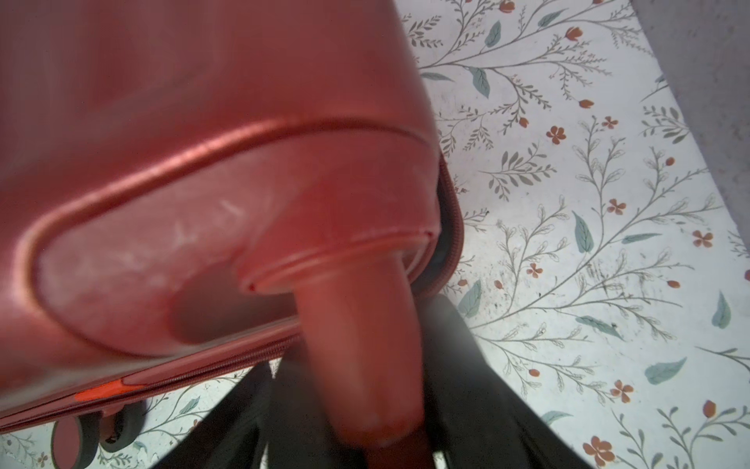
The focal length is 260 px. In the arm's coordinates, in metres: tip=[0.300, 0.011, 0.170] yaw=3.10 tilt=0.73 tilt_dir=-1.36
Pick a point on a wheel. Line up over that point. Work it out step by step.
Wheel: at (129, 419)
Going straight down, the gripper lands at: (409, 329)
Error right in the picture ~ -0.300 m
Error up in the picture ~ -0.095 m
Picture right, in the arm's axes = (cos(yaw), sin(yaw)) = (cos(3.10), sin(3.10)) = (-0.999, 0.042)
Picture up, in the arm's axes = (-sin(yaw), cos(yaw)) = (-0.042, -0.999)
Move = error right * picture right + error up * picture up = -0.300 * (-0.999, 0.042) + (-0.095) * (-0.042, -0.999) = (0.304, 0.082) m
Goal = tip + move = (0.300, 0.011) + (0.304, 0.082) = (0.604, 0.093) m
Distance to move = sqrt(0.304**2 + 0.082**2) = 0.315 m
Already lined up (within 0.02 m)? 0.315 >= 0.02, so no
